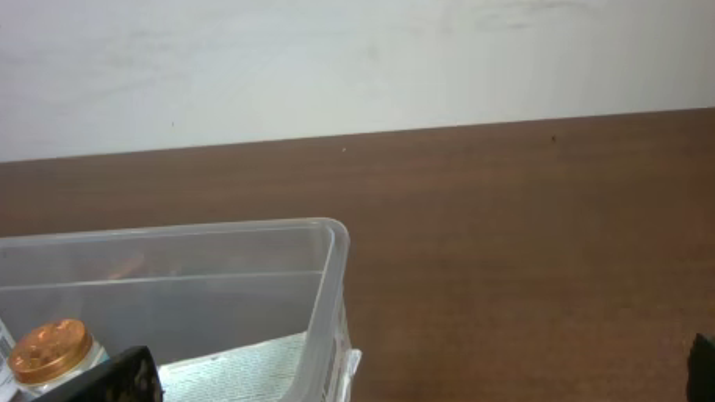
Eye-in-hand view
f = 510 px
Comparing how far pixel (553, 121) and pixel (607, 244) are from the camera, the nearer is pixel (607, 244).
Looking at pixel (379, 118) and pixel (385, 344), the one further back is pixel (379, 118).
Looking through the camera, pixel (302, 326) is about 31.8cm away.
The estimated depth of pixel (712, 321) from the camera is 30.0cm.
Pixel (11, 391) has a depth from the camera of 33.4cm.
The actual distance between pixel (302, 326) and pixel (385, 344) is close to 5.6cm.
